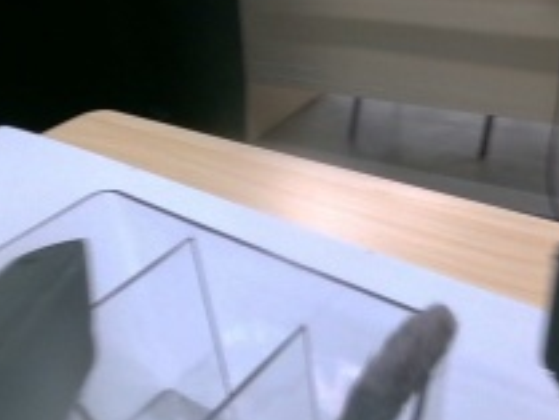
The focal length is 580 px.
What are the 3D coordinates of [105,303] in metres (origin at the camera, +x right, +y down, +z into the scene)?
(-0.047, 0.025, 0.154)

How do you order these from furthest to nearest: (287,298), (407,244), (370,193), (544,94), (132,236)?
(544,94) → (370,193) → (407,244) → (132,236) → (287,298)

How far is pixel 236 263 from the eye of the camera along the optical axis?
0.166 metres

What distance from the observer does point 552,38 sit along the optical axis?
1.252 metres

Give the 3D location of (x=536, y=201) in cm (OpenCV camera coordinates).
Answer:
(67.6, -2.0, 154.6)

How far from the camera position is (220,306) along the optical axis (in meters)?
0.180

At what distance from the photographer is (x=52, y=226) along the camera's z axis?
0.184 m

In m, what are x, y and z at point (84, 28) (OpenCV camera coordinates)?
(-0.465, -0.432, 1.387)

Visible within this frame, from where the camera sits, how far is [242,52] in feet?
4.190

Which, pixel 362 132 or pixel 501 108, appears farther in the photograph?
pixel 362 132

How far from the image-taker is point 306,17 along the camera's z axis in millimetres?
1582

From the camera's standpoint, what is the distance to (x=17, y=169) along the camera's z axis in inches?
17.78

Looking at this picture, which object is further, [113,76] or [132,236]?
[113,76]

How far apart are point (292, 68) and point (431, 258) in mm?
1431

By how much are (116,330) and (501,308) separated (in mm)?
182

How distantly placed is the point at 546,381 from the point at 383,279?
8.9 cm

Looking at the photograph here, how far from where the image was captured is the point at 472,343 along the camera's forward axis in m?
0.250

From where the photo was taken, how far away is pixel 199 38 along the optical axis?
1.295 m

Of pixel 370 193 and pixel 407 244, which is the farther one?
pixel 370 193

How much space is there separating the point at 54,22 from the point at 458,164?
46.14 inches

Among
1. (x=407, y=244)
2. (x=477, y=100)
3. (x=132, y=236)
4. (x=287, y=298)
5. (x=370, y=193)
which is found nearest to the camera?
(x=287, y=298)

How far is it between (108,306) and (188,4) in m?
1.213
